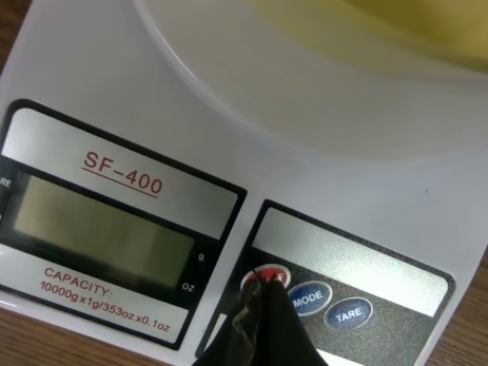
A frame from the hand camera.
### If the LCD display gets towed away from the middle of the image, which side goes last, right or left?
right

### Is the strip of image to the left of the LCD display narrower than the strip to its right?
yes

